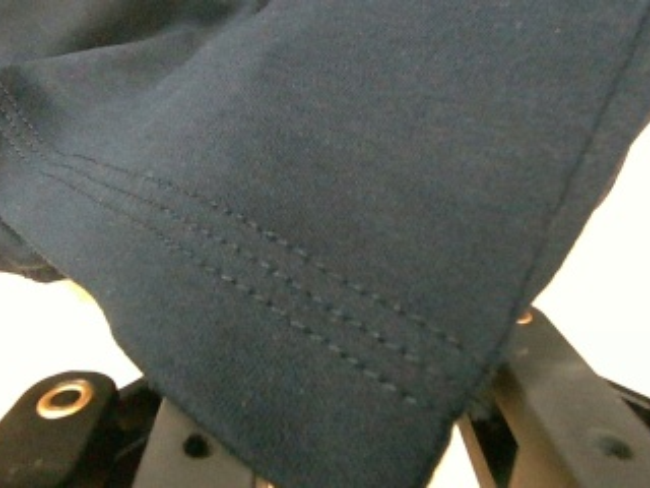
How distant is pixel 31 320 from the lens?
155 millimetres

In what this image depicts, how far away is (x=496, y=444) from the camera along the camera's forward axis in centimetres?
7.1

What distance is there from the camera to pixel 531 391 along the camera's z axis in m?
0.063

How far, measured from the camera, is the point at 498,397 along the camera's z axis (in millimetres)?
70

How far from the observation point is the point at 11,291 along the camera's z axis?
16.0 cm

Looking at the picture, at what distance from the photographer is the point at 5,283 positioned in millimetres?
161

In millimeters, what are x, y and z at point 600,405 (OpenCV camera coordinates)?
(37, 22, 60)

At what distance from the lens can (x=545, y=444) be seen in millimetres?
57

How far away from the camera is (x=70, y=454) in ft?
0.182

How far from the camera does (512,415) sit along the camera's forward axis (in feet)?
0.216
